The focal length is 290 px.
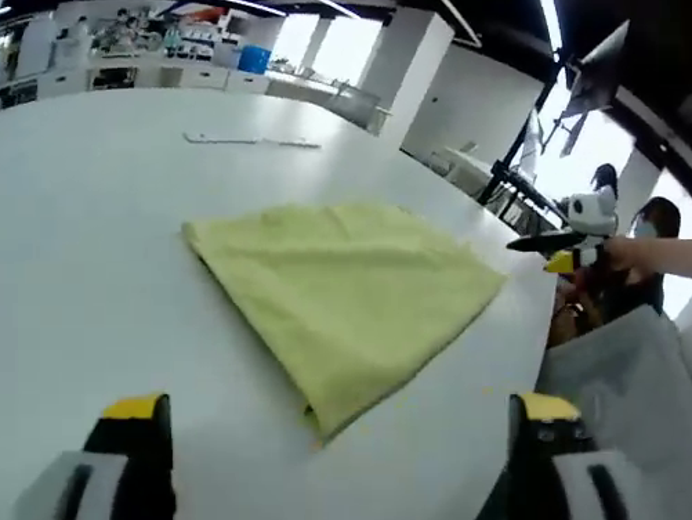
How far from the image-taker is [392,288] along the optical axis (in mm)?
290

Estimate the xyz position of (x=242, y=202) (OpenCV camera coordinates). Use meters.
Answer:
(-0.118, -0.067, 0.315)

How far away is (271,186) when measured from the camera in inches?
14.76

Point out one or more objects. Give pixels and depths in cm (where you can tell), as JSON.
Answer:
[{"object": "table", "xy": [11, 256]}, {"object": "cloth", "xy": [350, 299], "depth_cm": 25.2}]

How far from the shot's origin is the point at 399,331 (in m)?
0.244

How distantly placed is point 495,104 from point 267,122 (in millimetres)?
4927

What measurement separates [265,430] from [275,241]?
181 mm

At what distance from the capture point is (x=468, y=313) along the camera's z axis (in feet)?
1.022

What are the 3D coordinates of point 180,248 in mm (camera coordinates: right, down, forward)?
(-142, -12, 222)

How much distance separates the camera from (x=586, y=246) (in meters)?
0.314

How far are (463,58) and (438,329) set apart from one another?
224.60 inches

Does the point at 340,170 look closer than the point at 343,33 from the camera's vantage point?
Yes

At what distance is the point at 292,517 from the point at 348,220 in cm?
32.1

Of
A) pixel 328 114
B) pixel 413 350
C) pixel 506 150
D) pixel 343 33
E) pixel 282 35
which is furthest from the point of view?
pixel 282 35

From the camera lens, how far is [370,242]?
1.109ft

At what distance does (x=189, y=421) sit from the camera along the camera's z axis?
0.124 m

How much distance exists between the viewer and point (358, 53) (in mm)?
4704

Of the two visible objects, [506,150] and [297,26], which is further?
[297,26]
